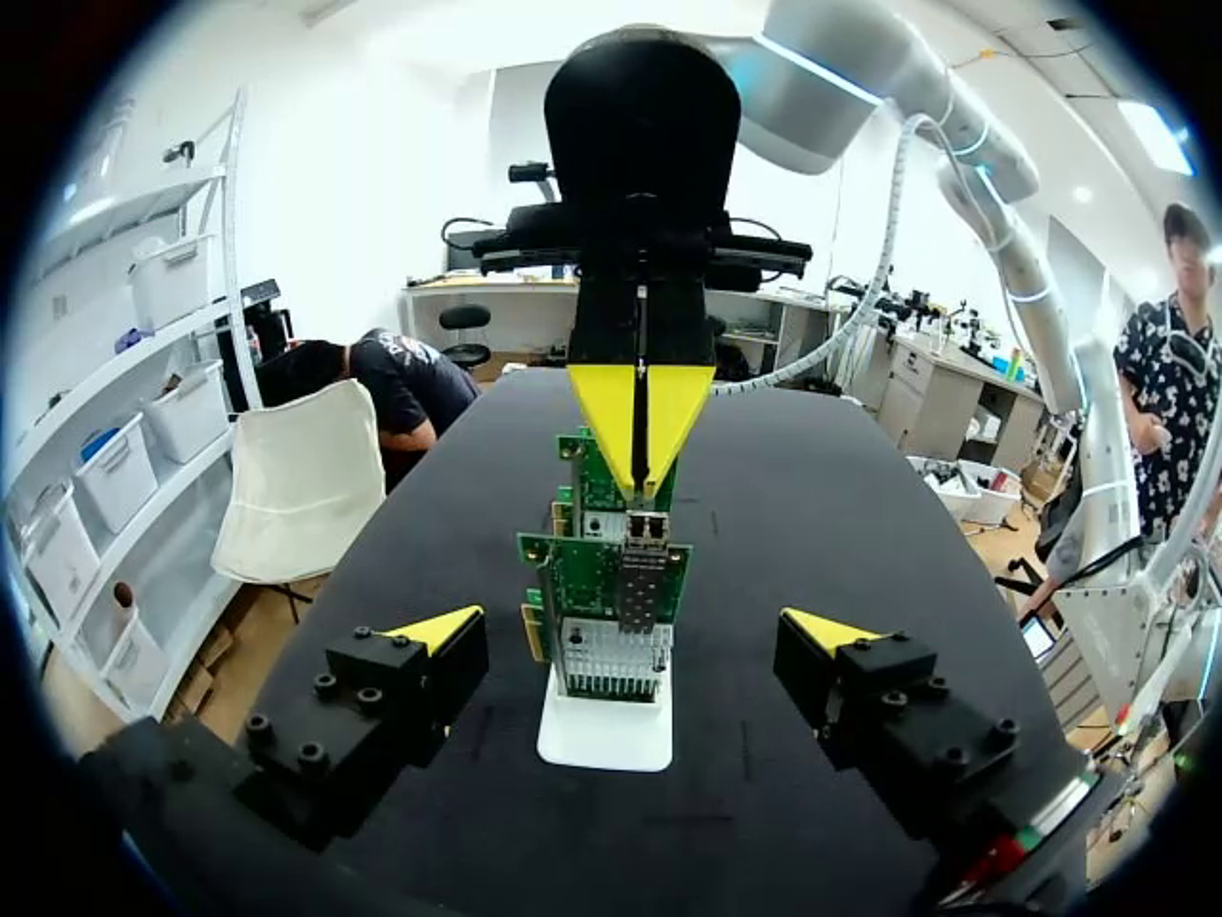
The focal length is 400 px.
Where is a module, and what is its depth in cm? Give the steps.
Pixel: (600, 612)
Edges: (519, 550), (682, 582)
Size in the image = √((682 - 519)² + (582 - 550)²) = 166 px
Actual size ≈ 6.5 cm
Depth = focal length × actual size / size in the image = 400 × 6.5 / 166 = 15.7 cm
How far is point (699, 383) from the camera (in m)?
0.120
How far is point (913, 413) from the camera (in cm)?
160.5
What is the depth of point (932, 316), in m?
1.594
